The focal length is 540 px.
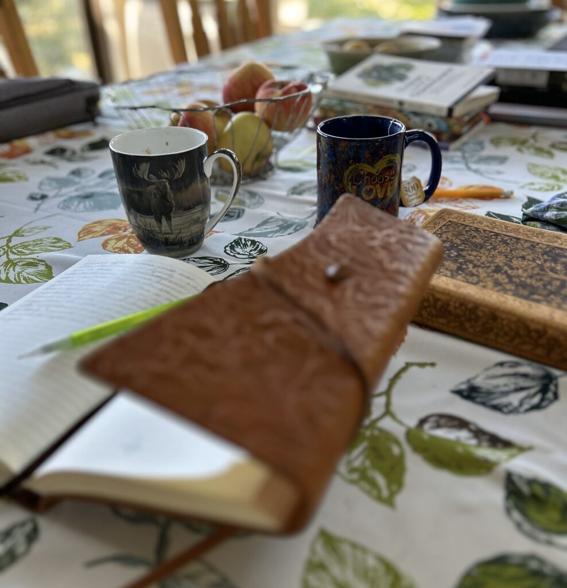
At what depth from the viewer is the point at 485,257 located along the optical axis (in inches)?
18.5

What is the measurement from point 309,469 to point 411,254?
0.17 meters

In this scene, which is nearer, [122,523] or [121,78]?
[122,523]

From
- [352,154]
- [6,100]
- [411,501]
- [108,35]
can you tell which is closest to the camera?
[411,501]

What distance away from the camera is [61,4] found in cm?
220

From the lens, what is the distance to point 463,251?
480 mm

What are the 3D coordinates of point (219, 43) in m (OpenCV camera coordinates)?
(-0.20, -0.80, 1.71)

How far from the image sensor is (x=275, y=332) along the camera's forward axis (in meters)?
0.29

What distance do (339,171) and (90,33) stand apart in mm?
1991

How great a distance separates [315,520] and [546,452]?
0.51 feet

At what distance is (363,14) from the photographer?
130 inches

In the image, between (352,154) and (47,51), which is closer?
(352,154)

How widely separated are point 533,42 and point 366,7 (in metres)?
2.24

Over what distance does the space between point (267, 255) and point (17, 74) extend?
1077 mm

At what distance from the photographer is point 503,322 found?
411 mm

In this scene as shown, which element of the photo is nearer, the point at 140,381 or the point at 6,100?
the point at 140,381

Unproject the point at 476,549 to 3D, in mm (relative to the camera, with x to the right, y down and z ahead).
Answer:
(104, 138, 289)

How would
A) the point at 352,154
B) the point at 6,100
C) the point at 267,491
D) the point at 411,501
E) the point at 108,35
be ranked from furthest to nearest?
1. the point at 108,35
2. the point at 6,100
3. the point at 352,154
4. the point at 411,501
5. the point at 267,491

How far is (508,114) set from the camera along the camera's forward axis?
0.92 m

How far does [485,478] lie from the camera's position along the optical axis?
1.08ft

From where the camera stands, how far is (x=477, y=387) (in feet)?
1.29

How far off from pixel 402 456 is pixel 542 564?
0.09 meters

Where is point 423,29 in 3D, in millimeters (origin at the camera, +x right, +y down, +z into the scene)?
(328, -618, 1252)
